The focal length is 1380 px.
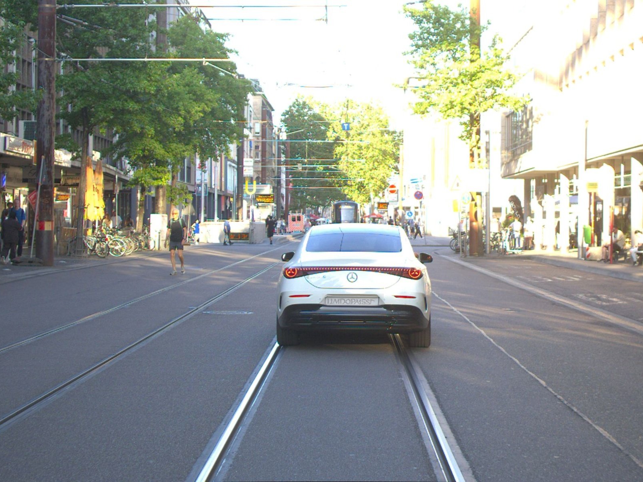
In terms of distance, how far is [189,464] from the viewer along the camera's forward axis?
859 cm

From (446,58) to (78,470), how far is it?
177ft

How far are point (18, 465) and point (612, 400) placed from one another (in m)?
5.74

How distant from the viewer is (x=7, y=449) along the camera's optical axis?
356 inches

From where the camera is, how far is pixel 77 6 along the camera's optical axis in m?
45.7

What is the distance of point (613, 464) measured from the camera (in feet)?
28.8

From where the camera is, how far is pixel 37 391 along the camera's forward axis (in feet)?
39.8

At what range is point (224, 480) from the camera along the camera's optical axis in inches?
323

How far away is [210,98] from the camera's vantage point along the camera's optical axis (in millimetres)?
61854

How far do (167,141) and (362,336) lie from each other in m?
44.9

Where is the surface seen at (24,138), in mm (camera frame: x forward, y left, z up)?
(42814, 9231, 3165)

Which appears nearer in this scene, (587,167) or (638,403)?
(638,403)

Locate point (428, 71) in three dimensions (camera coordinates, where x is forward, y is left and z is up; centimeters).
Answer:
(6036, -469, 738)

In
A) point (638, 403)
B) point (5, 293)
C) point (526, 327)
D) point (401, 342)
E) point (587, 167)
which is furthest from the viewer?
point (587, 167)

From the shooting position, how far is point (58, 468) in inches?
329

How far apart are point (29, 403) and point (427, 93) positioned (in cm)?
5011

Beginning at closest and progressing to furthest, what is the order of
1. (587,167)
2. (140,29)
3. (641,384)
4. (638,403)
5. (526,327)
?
(638,403)
(641,384)
(526,327)
(140,29)
(587,167)

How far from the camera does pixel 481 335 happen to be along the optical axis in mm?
18666

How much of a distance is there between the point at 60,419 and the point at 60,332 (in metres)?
7.98

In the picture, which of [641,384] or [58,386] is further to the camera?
[641,384]

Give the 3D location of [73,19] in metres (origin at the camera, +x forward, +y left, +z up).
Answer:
(40.65, 7.33, 6.50)

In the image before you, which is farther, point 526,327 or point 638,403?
point 526,327

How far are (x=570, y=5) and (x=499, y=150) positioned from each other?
7.87m
